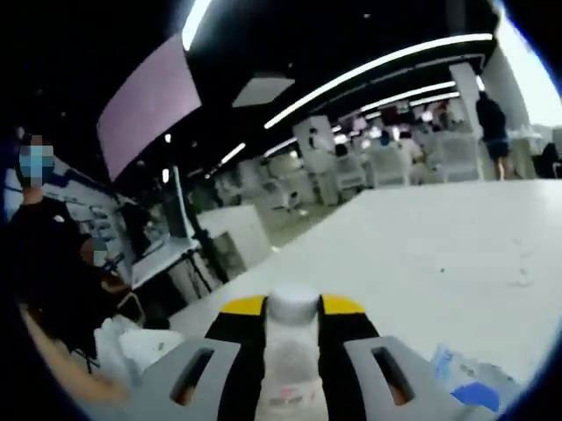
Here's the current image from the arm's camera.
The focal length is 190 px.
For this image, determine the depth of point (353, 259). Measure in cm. 43.7 cm
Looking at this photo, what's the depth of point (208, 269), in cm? 170.8 cm
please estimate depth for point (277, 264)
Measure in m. 0.559 m
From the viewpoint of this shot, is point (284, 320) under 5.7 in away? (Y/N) Y
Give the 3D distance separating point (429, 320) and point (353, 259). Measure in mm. 262 mm
